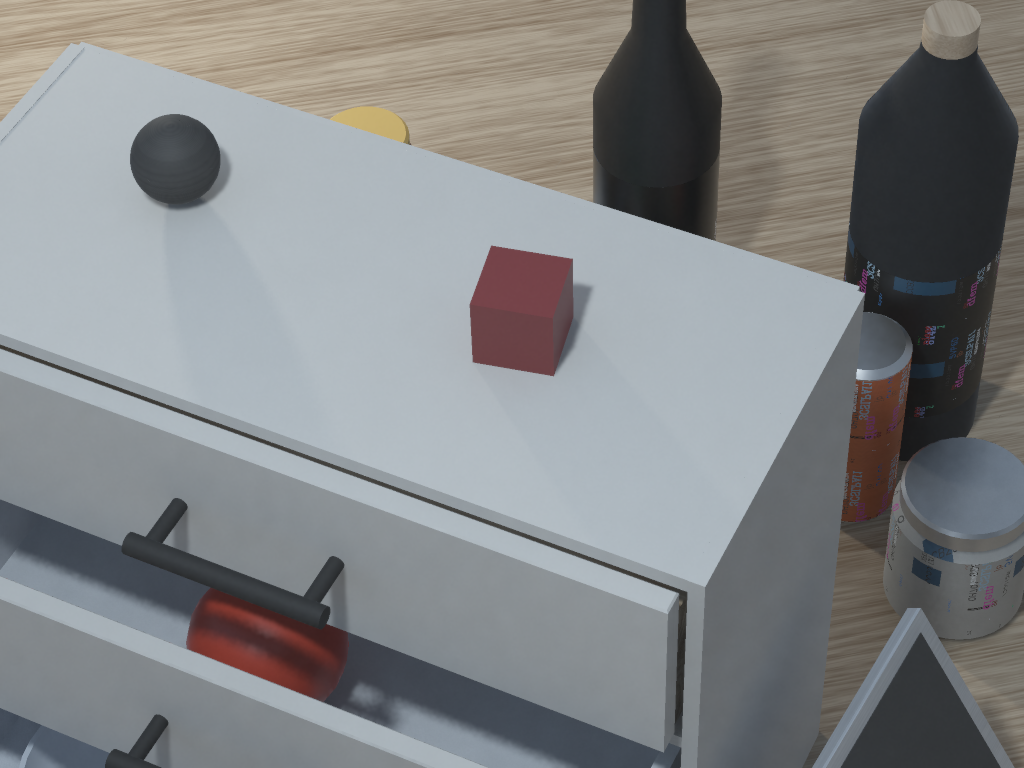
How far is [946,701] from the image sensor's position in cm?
132.1

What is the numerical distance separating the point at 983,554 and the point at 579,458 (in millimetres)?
388

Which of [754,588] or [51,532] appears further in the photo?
[51,532]

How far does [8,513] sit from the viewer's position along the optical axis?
1400mm

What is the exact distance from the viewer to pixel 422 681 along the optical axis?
1.356 meters

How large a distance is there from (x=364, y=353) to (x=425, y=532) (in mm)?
98

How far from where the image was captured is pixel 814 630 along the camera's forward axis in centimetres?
136.8

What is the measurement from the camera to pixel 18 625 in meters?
1.281

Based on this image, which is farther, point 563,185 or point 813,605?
point 563,185

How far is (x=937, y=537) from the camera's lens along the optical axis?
4.786 ft

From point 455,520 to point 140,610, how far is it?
304 millimetres

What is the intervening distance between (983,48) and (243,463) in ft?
2.841

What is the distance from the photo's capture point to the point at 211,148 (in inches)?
49.18

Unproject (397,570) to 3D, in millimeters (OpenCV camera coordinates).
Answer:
(-51, 83, 1181)

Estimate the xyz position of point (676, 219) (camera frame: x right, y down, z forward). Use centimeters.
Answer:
(9.8, -9.8, 158.3)

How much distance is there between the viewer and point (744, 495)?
1.139 m

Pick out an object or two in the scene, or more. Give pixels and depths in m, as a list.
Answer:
- bottle (934, 216): 1.458 m
- ball (175, 159): 1.238 m

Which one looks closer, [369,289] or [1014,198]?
[369,289]
